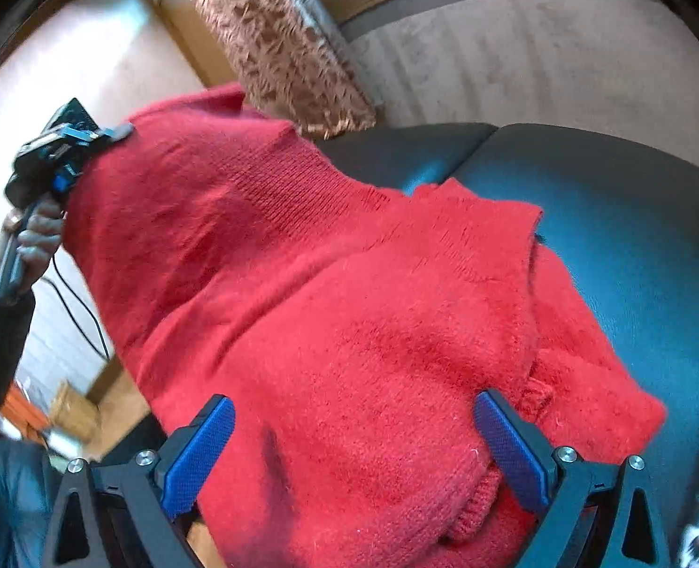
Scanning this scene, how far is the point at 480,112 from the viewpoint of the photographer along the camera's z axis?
53.7 centimetres

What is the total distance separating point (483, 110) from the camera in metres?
0.527

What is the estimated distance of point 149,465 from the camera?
55 mm

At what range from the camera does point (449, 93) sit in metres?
0.556

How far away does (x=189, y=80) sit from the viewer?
1.216m

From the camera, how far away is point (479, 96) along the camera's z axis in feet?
1.655

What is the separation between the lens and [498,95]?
0.466m

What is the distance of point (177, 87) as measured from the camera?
1.190 m

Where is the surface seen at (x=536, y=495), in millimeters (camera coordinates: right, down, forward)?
(54, 60, 52)

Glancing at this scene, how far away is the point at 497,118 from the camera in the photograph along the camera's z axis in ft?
1.688
